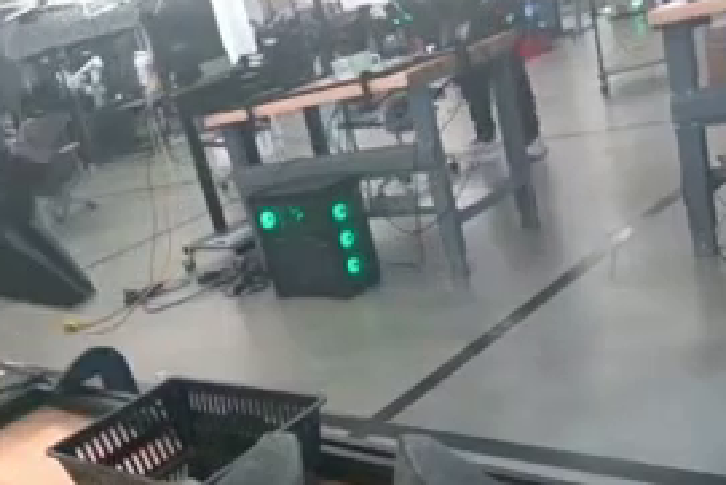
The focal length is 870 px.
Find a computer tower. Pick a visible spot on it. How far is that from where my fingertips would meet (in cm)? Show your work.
Where the fingertips would meet: pixel (340, 484), depth ≈ 10.9 cm
Computer tower: pixel (306, 213), depth ≈ 382.7 cm
Forward = object depth - fingertip depth = 382.7 - 10.9 = 371.8 cm
Right of the fingertips ≈ 20.9 cm
Down from the fingertips ≈ -56.8 cm
Total distance = sqrt(forward^2 + right^2 + down^2) = sqrt(371.8^2 + 20.9^2 + (-56.8)^2) = 376.7 cm
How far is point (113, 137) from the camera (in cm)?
492.4
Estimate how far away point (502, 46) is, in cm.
374.3
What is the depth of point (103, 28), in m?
4.747
